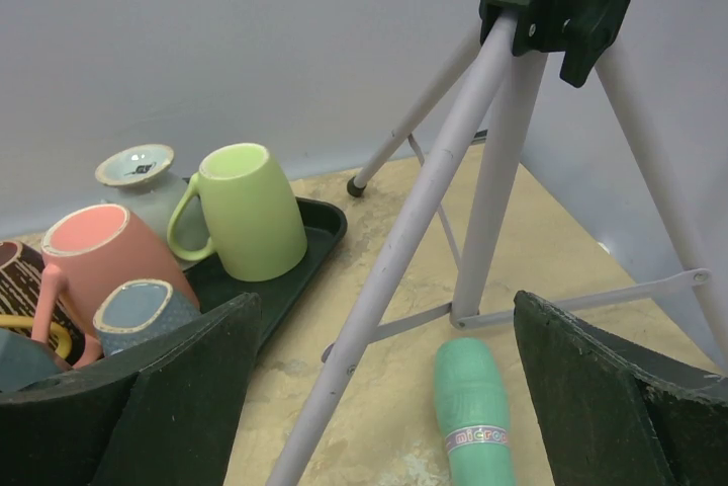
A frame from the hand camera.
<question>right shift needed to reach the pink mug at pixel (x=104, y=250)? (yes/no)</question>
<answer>No</answer>
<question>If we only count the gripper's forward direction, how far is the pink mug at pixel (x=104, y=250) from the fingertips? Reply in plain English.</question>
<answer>That'd be 11.3 centimeters.</answer>
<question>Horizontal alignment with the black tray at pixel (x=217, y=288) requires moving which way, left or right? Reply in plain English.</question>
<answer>Should be left.</answer>
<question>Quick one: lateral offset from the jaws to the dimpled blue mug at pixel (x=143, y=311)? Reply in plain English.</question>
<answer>For the dimpled blue mug at pixel (x=143, y=311): 14.3 centimeters to the left.</answer>
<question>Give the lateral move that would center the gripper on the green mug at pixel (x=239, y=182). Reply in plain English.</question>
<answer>Looks like 11.4 centimeters to the left.</answer>
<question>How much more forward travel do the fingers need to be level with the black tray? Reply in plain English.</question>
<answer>Approximately 16.3 centimeters.</answer>
